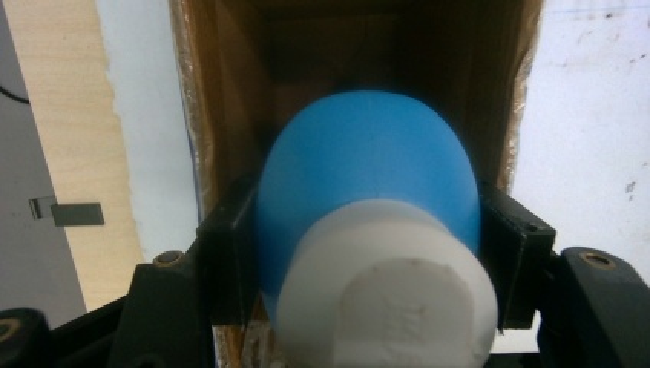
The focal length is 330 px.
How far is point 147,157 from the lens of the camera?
0.272 m

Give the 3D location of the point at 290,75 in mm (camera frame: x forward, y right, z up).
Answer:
(253, -27, 83)

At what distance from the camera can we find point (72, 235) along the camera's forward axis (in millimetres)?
307

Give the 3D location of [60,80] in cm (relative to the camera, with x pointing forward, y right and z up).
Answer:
(26.9, -21.6, 8.5)

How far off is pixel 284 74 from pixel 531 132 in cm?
19.9

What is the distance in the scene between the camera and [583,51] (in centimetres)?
24.6

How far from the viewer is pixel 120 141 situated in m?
0.281

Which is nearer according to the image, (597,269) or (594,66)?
(597,269)

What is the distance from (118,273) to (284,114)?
225 mm

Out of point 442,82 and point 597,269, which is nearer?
point 597,269

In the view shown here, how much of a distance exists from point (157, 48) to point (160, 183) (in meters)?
0.106

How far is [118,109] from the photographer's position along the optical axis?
0.854 feet

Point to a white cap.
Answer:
(387, 295)

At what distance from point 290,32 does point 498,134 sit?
0.189m

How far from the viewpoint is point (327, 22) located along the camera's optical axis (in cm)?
24.4

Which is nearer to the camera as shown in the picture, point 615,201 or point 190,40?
point 190,40

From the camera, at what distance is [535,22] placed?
9.2cm

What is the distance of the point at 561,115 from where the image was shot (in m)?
0.258
